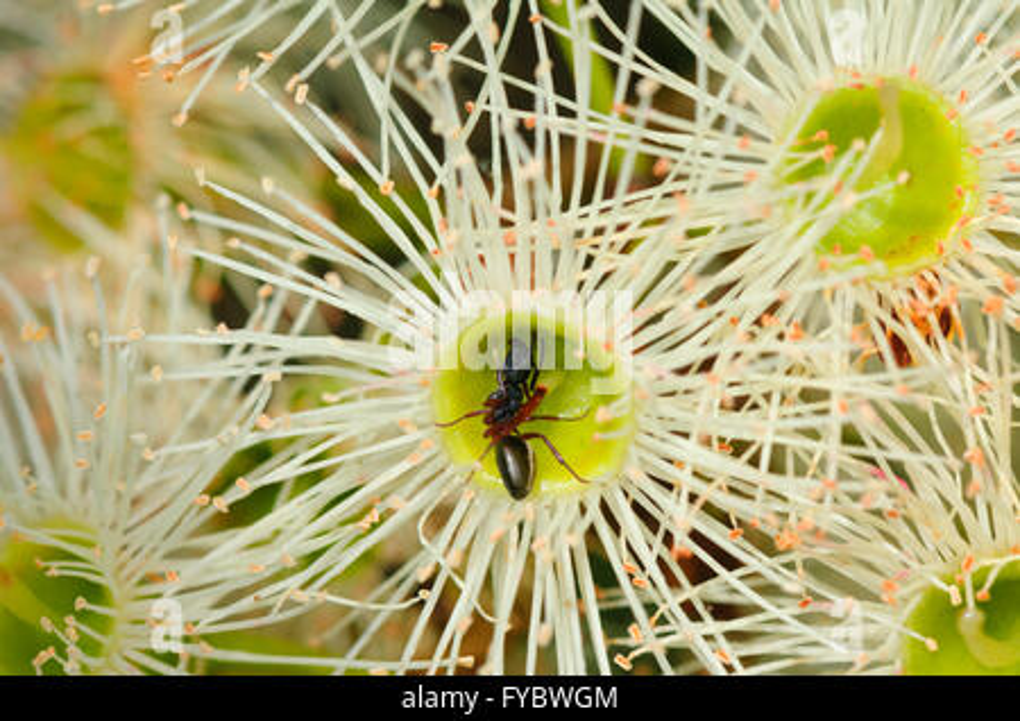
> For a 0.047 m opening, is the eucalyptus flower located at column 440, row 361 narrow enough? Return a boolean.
True
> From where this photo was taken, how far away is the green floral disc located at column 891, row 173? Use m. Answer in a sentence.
The range from the camera to the green floral disc located at column 891, row 173 is 0.077 m.
